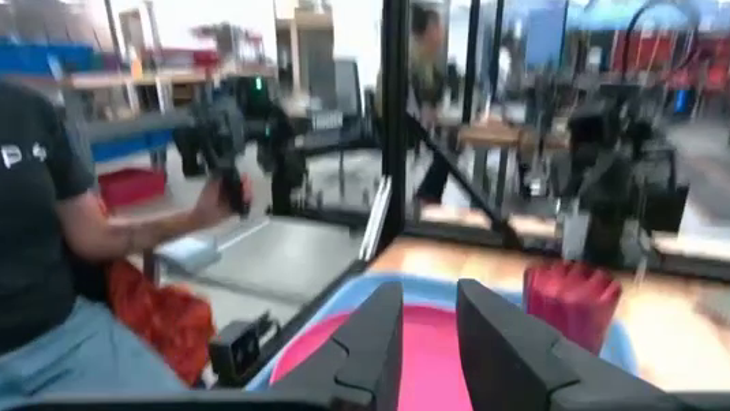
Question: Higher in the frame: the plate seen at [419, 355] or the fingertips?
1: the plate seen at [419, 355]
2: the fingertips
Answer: 2: the fingertips

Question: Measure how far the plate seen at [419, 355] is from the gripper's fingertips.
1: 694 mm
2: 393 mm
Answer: 2: 393 mm

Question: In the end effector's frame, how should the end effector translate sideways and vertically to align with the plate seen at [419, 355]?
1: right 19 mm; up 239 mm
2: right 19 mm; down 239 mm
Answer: 2: right 19 mm; down 239 mm

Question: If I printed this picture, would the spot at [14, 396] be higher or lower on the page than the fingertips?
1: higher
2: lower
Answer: 2: lower

